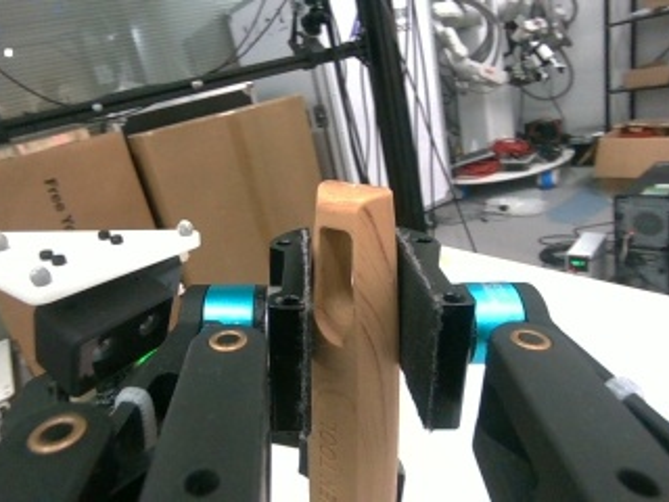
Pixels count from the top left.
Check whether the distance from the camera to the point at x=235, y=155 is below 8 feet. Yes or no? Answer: Yes.
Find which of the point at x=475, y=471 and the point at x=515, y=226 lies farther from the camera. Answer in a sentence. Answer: The point at x=515, y=226 is farther.
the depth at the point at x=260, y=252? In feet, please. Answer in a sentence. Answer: The depth is 6.6 feet.
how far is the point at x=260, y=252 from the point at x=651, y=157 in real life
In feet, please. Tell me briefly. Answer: Roughly 6.6 feet.
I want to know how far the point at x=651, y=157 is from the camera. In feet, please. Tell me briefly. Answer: Approximately 7.8 feet.
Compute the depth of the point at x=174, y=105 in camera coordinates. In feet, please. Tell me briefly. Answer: Roughly 6.3 feet from the viewpoint.
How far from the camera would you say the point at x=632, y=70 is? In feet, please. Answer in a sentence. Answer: It's roughly 9.8 feet from the lens.
